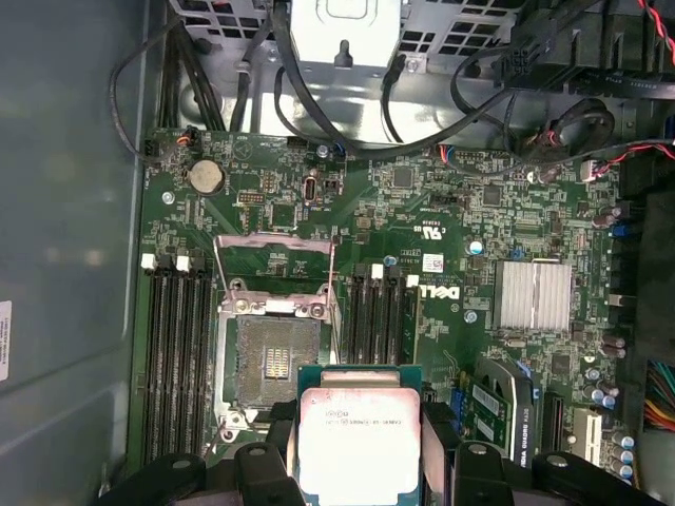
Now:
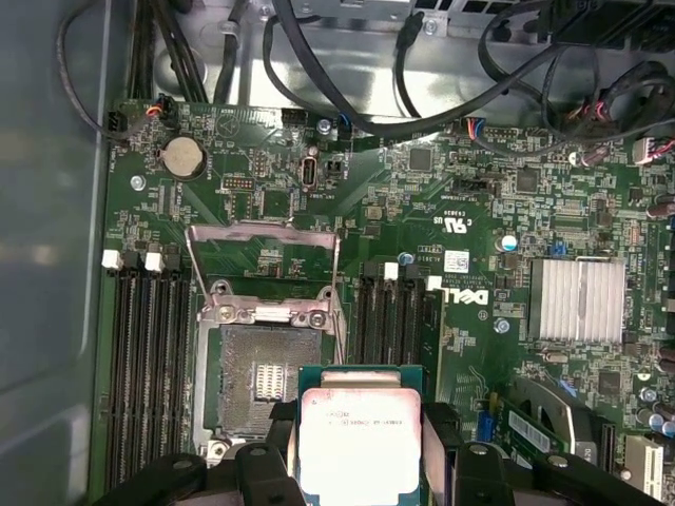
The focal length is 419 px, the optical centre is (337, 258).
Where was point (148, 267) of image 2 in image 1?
[178, 267]
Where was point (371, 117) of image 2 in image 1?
[361, 143]
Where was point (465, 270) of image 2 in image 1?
[440, 270]
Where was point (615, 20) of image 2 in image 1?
[549, 75]
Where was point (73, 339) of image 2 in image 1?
[117, 327]
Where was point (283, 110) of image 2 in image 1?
[288, 137]
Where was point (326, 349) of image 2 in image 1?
[324, 336]
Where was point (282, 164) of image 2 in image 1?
[287, 182]
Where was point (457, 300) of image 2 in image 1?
[433, 295]
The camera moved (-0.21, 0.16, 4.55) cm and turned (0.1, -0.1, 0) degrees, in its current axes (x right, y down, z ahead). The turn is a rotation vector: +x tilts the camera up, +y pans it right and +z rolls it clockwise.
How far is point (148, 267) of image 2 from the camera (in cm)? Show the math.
Match in image 1: (178, 267)
Lens distortion: small
Corrected for the turn = (178, 267) rotated by (-0.1, 0.1, 0) degrees = (179, 268)
Parallax in x = 179 − 148 = 31 px
Pixels from centre = 179 − 337 = -158 px
Depth = (focal length × move right − pixels from centre × move ahead) ÷ parallax = (419 × (-0.21) − (-158) × 4.55) ÷ 31 = (-87.99 − (-718.9)) ÷ 31 = 630.91 ÷ 31 = 20.4 cm
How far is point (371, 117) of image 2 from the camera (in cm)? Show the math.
Match in image 1: (361, 143)
Lens distortion: small
Corrected for the turn = (361, 143) rotated by (-0.1, 0.1, 0) degrees = (362, 144)
Parallax in y = 144 − 117 = 27 px
Pixels from centre = 144 − 258 = -114 px
Depth = (focal length × move down − pixels from centre × move ahead) ÷ parallax = (419 × 0.16 − (-114) × 4.55) ÷ 27 = (67.04 − (-518.7)) ÷ 27 = 585.74 ÷ 27 = 21.7 cm
